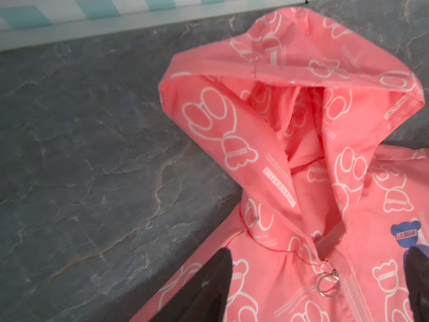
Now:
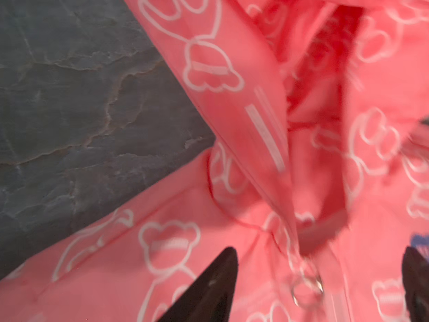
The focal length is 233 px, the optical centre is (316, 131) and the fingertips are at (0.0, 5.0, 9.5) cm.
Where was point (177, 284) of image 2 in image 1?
[240, 306]
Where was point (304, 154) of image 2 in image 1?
[305, 189]
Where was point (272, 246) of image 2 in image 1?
[298, 260]
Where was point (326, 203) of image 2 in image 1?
[327, 219]
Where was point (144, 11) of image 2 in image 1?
[193, 129]
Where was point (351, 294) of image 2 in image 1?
[358, 279]
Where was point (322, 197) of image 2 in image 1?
[323, 216]
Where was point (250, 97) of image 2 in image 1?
[264, 163]
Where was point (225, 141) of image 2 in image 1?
[253, 196]
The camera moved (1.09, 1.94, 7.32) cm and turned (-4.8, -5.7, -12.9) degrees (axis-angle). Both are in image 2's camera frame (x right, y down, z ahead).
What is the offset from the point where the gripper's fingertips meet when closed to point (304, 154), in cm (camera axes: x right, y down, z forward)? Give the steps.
In image 1: (305, 189)
Lens distortion: small
With the camera's turn undone = (305, 189) rotated by (4.8, 5.7, 12.9) degrees = (318, 167)
Parallax in x = 318 − 304 = 14 px
Pixels from centre = 318 − 316 = 2 px
Depth = (focal length × move right − pixels from centre × move ahead) ÷ parallax = (233 × 1.09 − 2 × 7.32) ÷ 14 = (253.97 − 14.64) ÷ 14 = 239.33 ÷ 14 = 17.1 cm
Right of the camera = (x − centre x) × depth ÷ focal length = (304 − 316) × 17.1 ÷ 233 = -0.9 cm
Down from the camera = (y − centre y) × depth ÷ focal length = (154 − 131) × 17.1 ÷ 233 = 1.7 cm
Offset = (right, down, depth) − fingertips = (-0.9, 1.7, 17.1) − (0.0, 5.0, 9.5) = (-0.9, -3.3, 7.6) cm
Between the fingers? no
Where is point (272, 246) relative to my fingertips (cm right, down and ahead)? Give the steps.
In image 1: (298, 260)
Lens distortion: small, but non-square pixels can throw off triangulation
Depth ≈ 15.7 cm
Right of the camera ≈ -2.9 cm
Down from the camera ≈ 7.3 cm
Offset = (right, down, depth) − fingertips = (-2.9, 7.3, 15.7) − (0.0, 5.0, 9.5) = (-2.9, 2.3, 6.2) cm
Between the fingers? no
